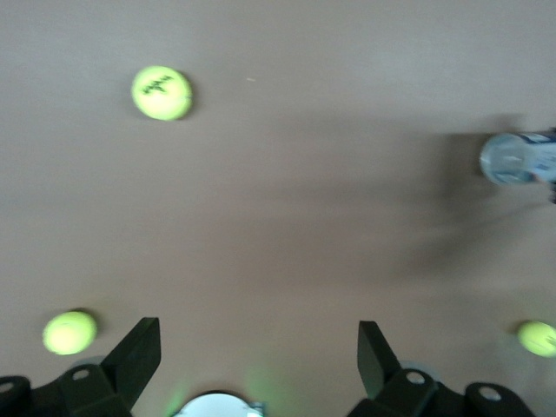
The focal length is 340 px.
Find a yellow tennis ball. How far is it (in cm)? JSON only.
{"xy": [161, 91], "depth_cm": 42.2}
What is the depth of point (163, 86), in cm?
42.2
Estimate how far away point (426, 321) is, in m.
0.690
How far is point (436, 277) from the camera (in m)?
0.656
